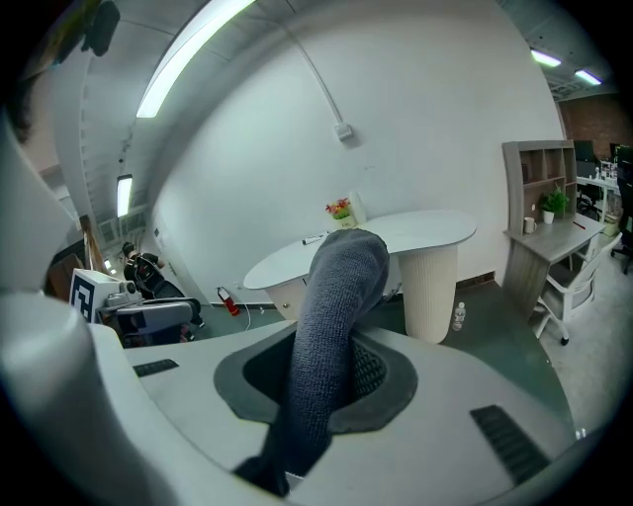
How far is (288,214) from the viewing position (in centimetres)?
113.9

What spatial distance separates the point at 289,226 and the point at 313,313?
1.147m

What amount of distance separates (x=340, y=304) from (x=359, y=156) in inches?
38.94

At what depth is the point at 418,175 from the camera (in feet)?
2.482

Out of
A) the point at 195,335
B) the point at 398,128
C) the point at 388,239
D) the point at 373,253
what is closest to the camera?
the point at 373,253

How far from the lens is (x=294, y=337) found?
0.270 ft

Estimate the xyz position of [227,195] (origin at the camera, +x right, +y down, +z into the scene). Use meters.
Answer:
(-0.855, -0.515, 1.242)

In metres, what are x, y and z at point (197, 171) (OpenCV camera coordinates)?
(-1.310, -0.847, 1.245)

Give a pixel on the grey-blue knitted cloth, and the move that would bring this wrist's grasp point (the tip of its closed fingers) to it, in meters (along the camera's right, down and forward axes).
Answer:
(331,316), offset (0.014, -0.017, -0.030)

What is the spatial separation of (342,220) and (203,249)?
191.5 cm

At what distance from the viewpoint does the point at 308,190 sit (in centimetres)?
101.4

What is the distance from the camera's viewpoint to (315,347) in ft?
0.242

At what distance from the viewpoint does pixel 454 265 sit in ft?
1.700

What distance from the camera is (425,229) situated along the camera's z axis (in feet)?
1.729

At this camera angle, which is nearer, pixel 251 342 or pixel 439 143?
pixel 251 342

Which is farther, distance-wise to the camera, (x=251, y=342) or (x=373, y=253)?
(x=373, y=253)

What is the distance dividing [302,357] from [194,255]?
2639 mm

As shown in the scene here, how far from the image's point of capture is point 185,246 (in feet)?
6.291
